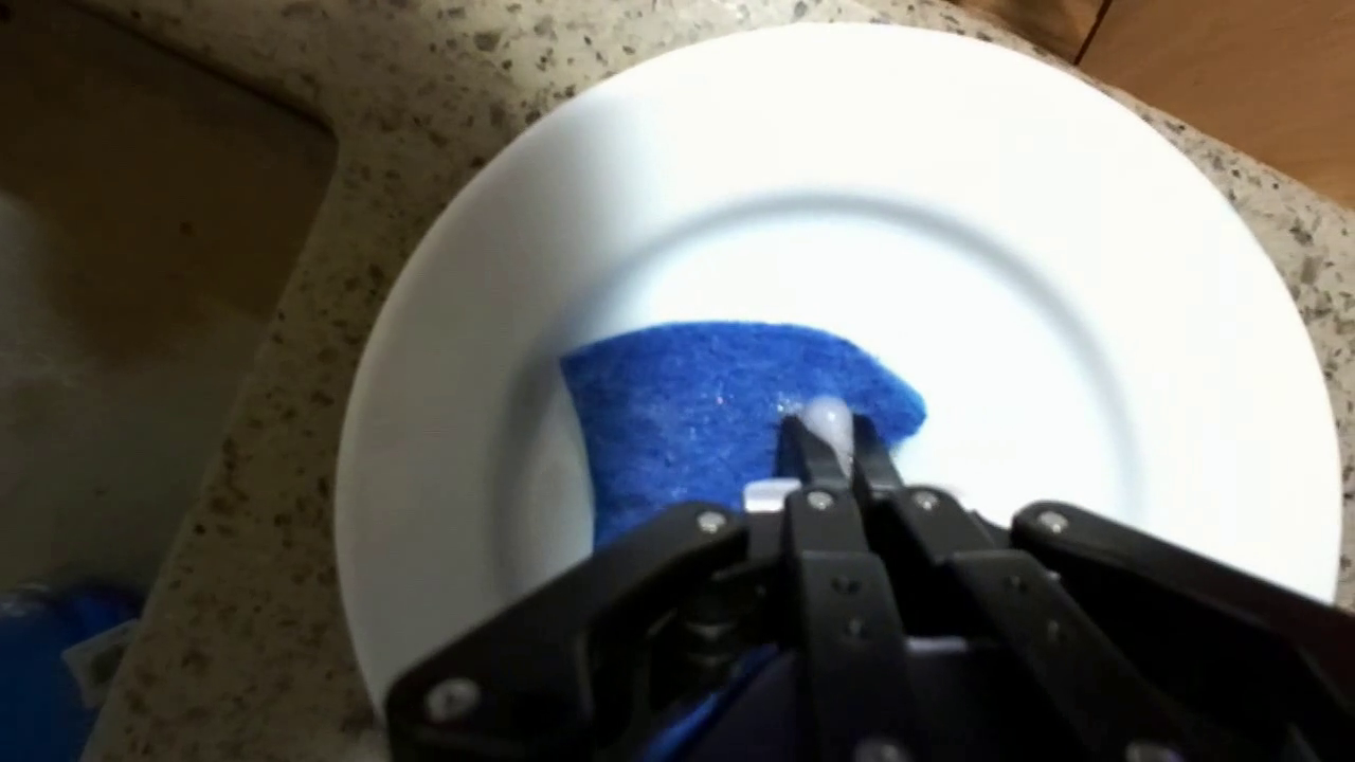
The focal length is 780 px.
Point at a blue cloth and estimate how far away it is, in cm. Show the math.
Position in the image: (679, 412)
Opposite edges: (587, 448), (879, 363)
Apparent size = sqrt((879 - 587)**2 + (448 - 363)**2) = 304 px
Real size ~ 6.9 cm
Depth = focal length * real size / apparent size = 780 * 6.9 / 304 = 17.7 cm
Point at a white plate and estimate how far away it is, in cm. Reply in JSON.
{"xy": [847, 118], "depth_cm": 16.6}
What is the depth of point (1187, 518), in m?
0.179
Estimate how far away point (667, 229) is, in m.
0.169
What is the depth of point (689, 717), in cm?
11.5
